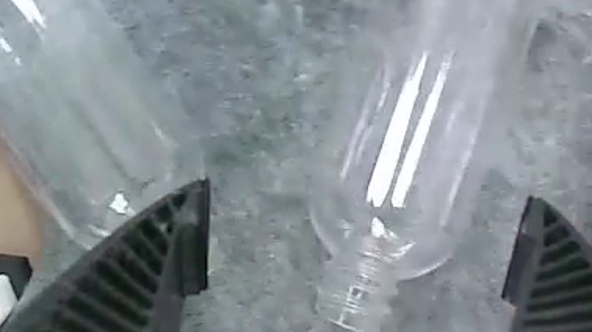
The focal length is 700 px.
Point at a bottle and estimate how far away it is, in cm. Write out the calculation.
Location: (434, 66)
Endpoints: (340, 90), (490, 140)
Apparent size = √((490 − 340)² + (140 − 90)²) = 158 px
True size ≈ 4.9 cm
Distance from the camera = focal length × true size / apparent size = 700 × 4.9 / 158 = 21.7 cm
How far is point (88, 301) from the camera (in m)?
0.100
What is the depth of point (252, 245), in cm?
20.9
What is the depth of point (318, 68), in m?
0.214
